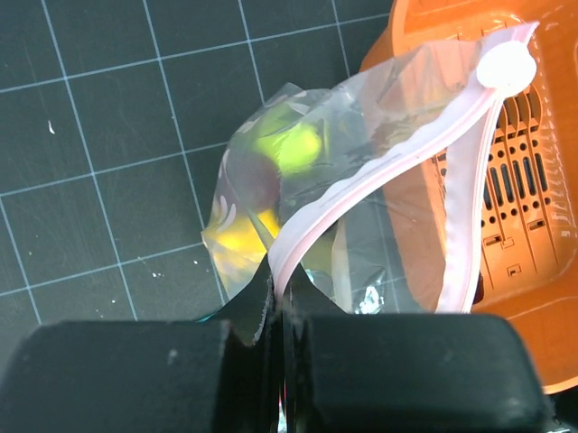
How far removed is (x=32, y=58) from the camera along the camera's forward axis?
14.99 inches

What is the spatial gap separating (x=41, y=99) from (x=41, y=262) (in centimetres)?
18.2

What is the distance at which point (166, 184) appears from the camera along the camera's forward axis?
41.0cm

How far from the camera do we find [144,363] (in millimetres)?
32

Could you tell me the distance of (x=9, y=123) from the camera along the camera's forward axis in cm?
38.3

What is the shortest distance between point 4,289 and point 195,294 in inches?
8.33

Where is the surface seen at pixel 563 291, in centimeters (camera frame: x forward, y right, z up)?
(43.6, 34.0, -9.1)

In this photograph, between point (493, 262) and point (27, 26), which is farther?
point (493, 262)

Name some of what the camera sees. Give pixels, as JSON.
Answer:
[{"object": "yellow pepper", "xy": [237, 236]}, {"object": "green round fruit", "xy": [289, 149]}]

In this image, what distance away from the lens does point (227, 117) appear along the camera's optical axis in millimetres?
412

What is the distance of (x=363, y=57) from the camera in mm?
428

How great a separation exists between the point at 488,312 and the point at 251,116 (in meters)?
0.376

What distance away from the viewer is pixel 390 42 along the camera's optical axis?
26.6cm

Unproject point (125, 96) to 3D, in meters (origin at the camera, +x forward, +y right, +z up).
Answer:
(0.396, -0.186, 0.137)

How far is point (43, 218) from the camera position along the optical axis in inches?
15.58

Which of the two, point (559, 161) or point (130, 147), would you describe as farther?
point (559, 161)

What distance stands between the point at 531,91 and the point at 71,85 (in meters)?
0.544

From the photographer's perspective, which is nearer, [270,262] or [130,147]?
[270,262]
